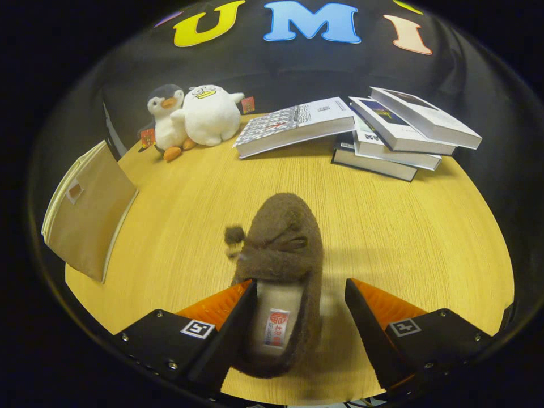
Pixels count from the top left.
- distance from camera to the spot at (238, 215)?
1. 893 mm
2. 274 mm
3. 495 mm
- 2.
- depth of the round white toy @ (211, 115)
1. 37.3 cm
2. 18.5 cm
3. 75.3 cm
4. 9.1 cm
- 1.
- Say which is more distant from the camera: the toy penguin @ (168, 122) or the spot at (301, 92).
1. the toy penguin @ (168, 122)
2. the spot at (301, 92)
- 2.
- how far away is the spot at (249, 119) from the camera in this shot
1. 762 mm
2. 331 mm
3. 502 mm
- 3.
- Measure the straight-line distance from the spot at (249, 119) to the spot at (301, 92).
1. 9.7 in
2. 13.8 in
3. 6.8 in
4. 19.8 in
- 1.
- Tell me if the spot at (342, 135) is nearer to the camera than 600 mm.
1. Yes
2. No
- 1.
